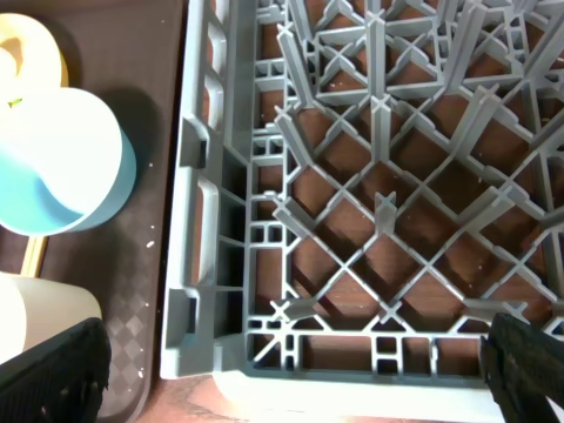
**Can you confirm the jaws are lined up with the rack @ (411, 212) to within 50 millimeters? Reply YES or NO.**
NO

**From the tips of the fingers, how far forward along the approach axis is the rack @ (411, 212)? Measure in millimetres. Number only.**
174

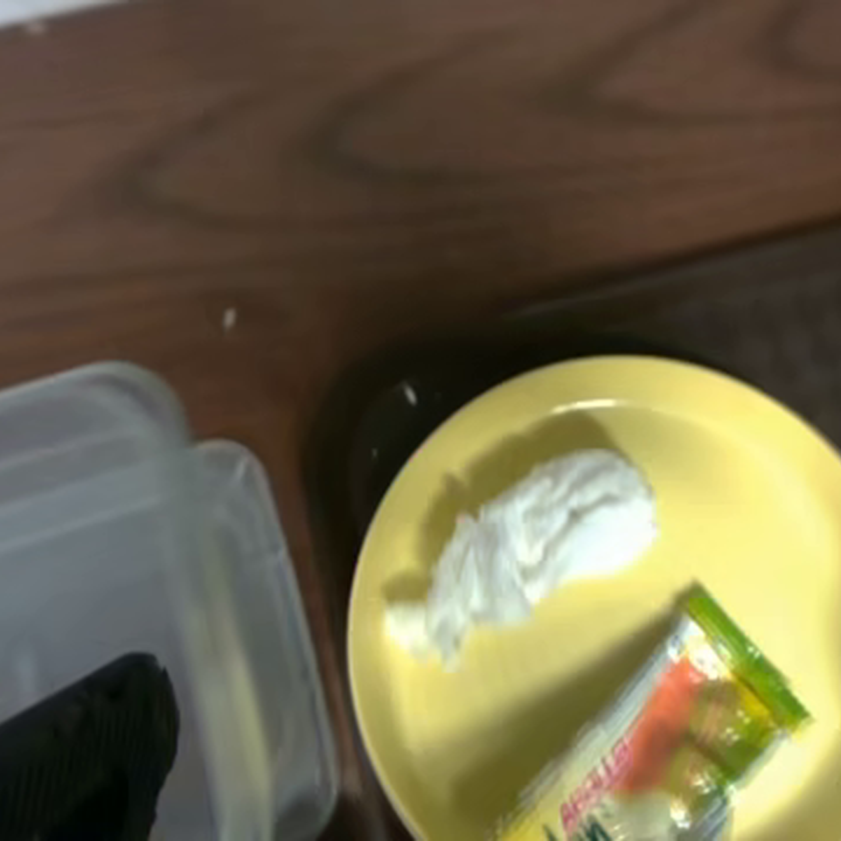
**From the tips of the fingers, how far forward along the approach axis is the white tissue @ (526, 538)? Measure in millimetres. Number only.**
136

